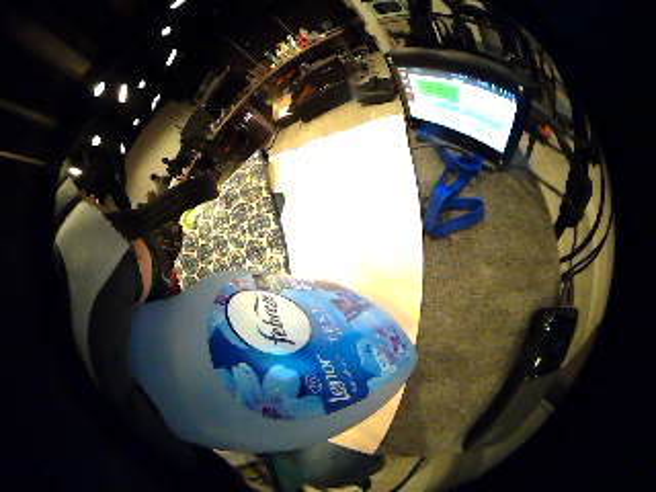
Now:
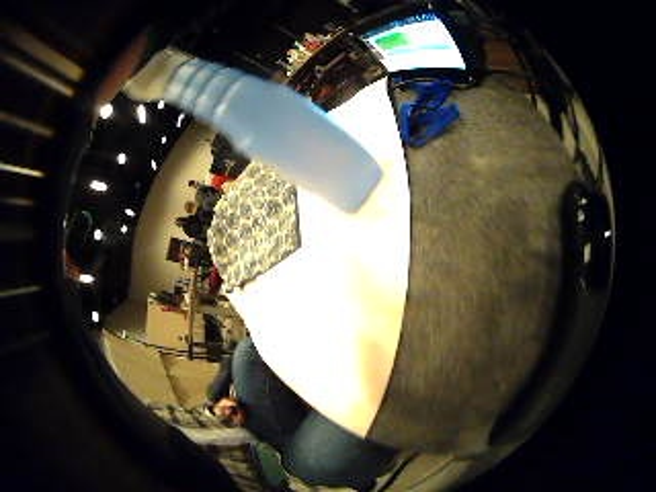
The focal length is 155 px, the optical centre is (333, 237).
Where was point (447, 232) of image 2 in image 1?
[446, 331]
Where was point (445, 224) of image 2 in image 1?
[446, 325]
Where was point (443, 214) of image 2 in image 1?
[446, 316]
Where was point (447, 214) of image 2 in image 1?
[449, 316]
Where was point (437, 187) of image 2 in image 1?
[444, 289]
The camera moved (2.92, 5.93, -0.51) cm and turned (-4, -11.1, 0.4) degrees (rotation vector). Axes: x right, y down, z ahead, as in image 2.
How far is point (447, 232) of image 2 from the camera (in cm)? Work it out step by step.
In image 1: (446, 331)
Lens distortion: too large to triangulate
Depth by eye ≈ 7.0 cm
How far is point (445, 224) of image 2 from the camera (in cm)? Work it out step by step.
In image 1: (446, 325)
Lens distortion: too large to triangulate
Depth by eye ≈ 7.2 cm
